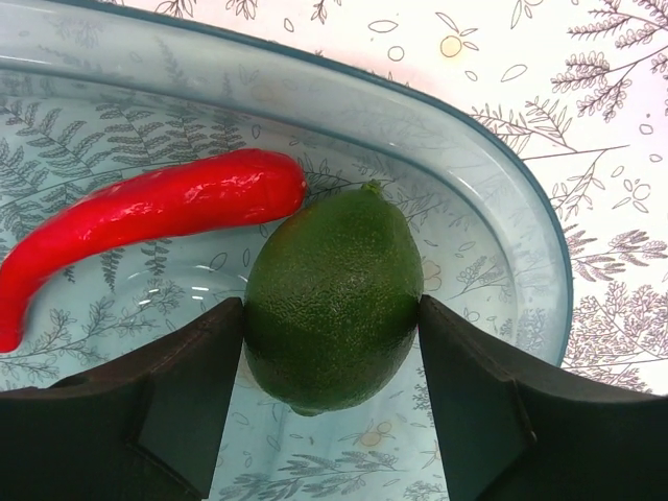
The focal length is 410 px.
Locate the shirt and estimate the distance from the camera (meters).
not in this picture
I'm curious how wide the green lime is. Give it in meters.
0.066 m
